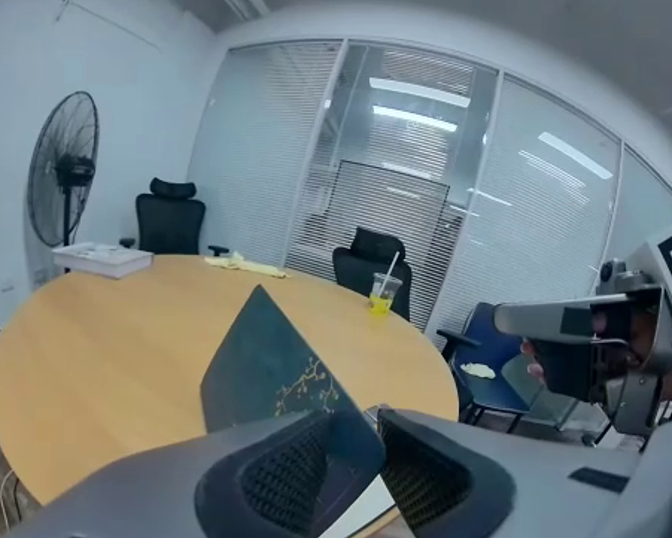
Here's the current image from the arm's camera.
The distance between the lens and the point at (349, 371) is 0.35 m.
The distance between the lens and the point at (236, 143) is 1.56 m.
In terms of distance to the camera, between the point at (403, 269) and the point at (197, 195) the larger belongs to the point at (197, 195).
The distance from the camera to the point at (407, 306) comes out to 1.21 m.
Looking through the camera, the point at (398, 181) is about 1.36 m away.
